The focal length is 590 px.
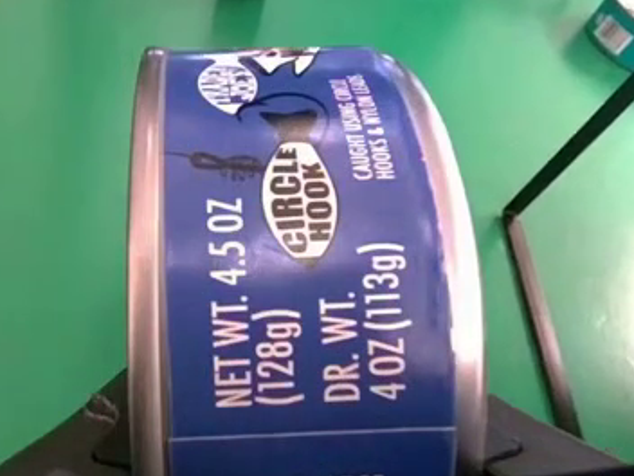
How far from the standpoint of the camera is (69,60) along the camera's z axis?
0.31 metres

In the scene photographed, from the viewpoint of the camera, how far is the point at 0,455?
186mm

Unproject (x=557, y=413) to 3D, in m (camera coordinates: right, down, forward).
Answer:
(0.105, 0.078, 0.278)

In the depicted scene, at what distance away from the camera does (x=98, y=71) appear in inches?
12.35

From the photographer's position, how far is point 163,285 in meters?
0.05

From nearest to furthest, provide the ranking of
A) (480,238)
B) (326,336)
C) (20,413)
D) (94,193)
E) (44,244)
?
(326,336)
(20,413)
(44,244)
(94,193)
(480,238)

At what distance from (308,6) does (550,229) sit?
0.718 feet

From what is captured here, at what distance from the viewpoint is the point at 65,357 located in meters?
0.21

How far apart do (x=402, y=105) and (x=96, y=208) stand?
0.734ft

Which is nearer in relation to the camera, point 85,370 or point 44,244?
point 85,370

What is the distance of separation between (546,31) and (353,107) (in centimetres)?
49.8

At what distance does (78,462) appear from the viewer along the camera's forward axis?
0.186 feet

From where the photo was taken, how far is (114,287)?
239 mm

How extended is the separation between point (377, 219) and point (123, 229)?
8.73 inches

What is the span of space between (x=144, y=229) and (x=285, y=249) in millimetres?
13

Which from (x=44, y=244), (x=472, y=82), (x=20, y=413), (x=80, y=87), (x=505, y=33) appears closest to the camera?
(x=20, y=413)

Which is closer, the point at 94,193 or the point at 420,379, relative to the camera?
the point at 420,379

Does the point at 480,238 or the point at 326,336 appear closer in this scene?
the point at 326,336

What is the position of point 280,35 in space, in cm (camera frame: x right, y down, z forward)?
(-2.5, -13.2, 38.8)

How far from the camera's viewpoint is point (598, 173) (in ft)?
1.33

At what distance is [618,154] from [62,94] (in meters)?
0.36

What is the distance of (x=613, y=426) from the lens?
28.5 centimetres

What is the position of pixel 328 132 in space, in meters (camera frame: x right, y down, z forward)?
(0.001, -0.011, 0.061)
